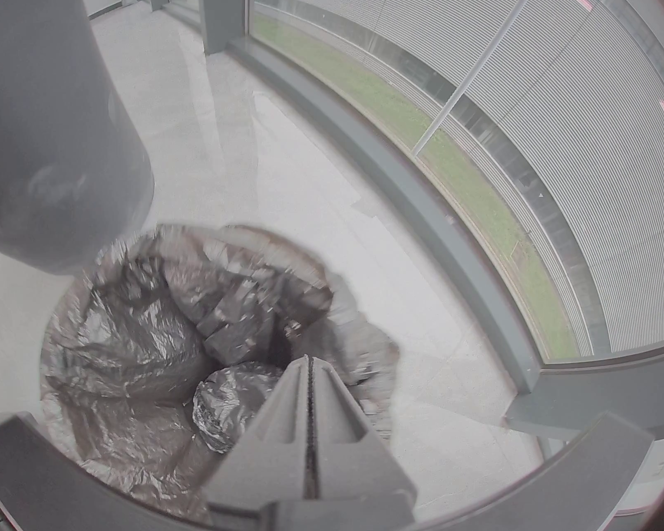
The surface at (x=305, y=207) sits 0.401 m from the camera.
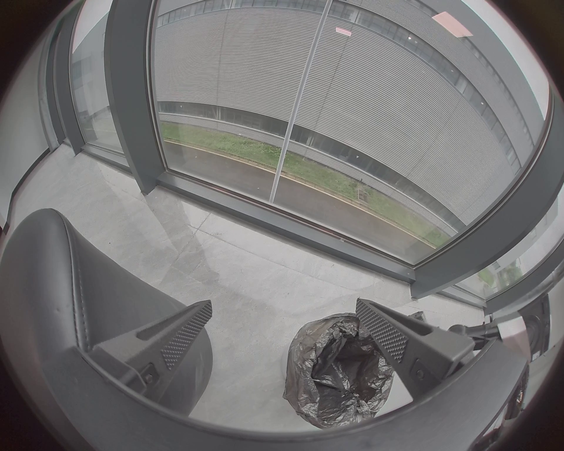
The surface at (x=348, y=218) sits 0.577 m from the camera.
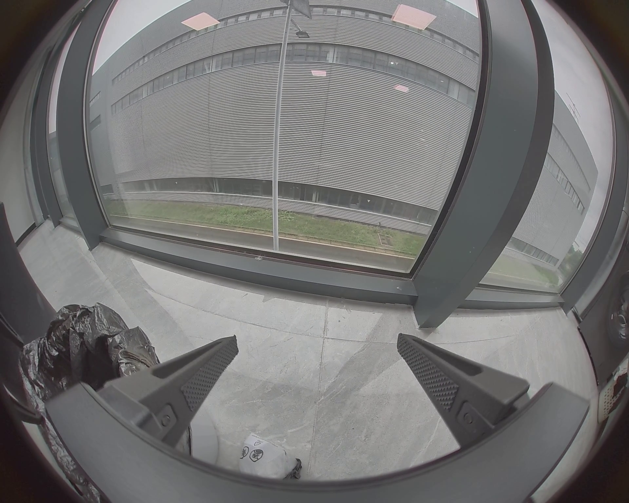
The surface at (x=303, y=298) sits 0.452 m from the camera.
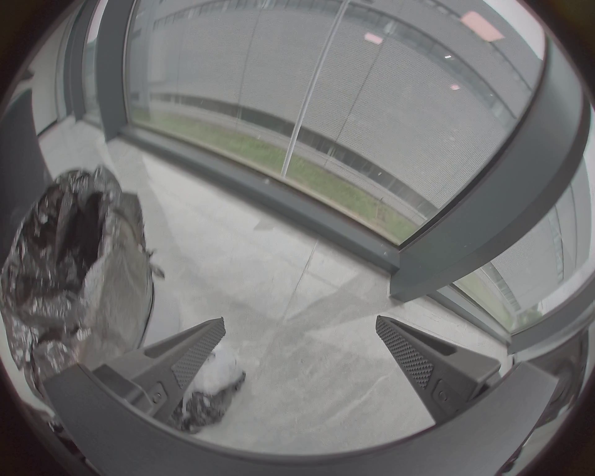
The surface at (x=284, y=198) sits 0.442 m from the camera.
